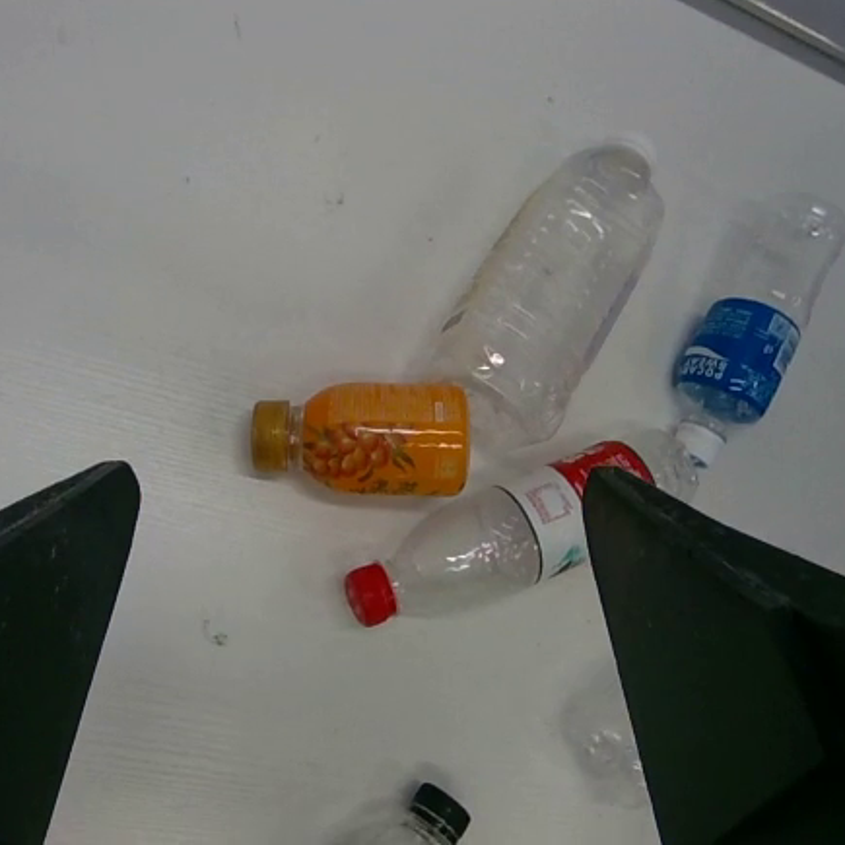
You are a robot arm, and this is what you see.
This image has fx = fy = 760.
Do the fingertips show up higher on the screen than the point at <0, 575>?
yes
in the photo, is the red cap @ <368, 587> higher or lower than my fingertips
lower
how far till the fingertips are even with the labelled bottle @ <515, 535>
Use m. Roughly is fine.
~0.12 metres
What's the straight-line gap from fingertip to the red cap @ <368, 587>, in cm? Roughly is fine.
~27 centimetres
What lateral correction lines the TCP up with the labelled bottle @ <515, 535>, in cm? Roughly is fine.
7 centimetres right
